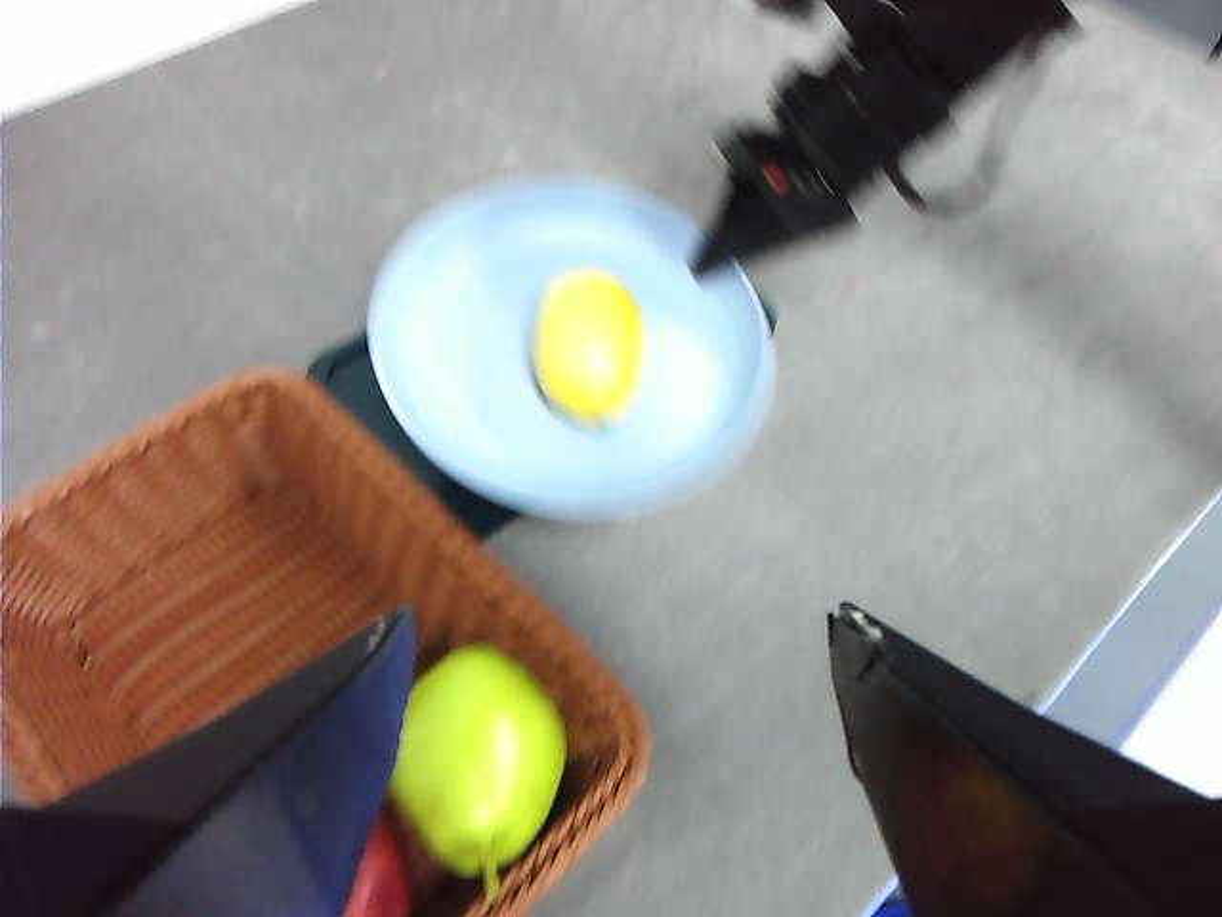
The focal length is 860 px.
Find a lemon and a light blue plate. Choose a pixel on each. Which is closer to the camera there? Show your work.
Lemon: pixel (592, 329), depth ≈ 47.4 cm
Light blue plate: pixel (461, 285), depth ≈ 52.9 cm
Compare the depths: 47.4 < 52.9
Closer to the camera: lemon
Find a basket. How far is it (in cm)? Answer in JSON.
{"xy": [193, 564], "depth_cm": 45.3}
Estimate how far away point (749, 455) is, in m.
0.514
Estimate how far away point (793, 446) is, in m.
0.520
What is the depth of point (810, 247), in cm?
61.4
